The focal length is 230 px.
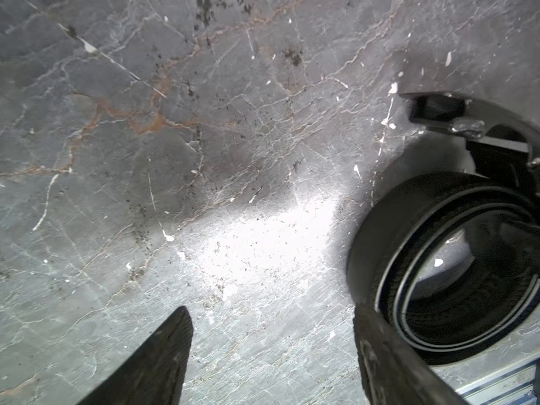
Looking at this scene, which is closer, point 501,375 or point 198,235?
point 198,235

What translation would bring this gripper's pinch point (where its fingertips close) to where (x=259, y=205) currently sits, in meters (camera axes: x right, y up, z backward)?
(-0.008, 0.046, -0.039)

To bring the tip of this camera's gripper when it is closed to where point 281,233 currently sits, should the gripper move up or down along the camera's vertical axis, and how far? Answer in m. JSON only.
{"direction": "up", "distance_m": 0.030}

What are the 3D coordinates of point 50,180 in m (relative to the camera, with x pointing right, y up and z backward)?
(-0.109, 0.010, -0.114)

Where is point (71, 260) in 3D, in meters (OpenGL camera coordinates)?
(-0.109, -0.029, -0.127)

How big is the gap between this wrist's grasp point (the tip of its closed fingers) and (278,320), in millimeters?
74

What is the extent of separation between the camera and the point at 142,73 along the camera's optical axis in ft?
0.35

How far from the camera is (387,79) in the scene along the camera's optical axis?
4.99 inches

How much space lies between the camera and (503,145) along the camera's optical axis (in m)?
0.12

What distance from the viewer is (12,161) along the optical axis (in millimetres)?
109

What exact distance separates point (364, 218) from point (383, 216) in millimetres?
13

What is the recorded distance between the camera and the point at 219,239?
13.8cm

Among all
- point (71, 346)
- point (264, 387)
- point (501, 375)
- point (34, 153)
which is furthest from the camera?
point (501, 375)

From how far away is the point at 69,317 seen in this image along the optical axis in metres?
0.14

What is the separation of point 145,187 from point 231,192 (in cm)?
4.5

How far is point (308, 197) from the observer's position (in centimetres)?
14.0

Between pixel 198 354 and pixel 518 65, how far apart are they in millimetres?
275

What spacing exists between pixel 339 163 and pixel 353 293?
0.277 feet

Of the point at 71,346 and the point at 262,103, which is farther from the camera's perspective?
the point at 71,346

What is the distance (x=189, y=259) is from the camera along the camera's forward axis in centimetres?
13.9

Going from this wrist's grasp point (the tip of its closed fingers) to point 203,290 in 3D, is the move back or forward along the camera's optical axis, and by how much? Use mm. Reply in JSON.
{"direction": "forward", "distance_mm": 50}

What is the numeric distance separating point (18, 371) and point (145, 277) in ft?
0.31

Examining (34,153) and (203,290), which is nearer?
(34,153)

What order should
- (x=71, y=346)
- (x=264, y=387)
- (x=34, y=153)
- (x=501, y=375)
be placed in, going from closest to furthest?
(x=34, y=153), (x=71, y=346), (x=264, y=387), (x=501, y=375)

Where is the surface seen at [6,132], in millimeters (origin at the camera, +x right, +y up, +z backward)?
(-121, 30, -105)

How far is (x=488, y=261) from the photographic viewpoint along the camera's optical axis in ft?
0.50

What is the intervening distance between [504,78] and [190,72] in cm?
19.1
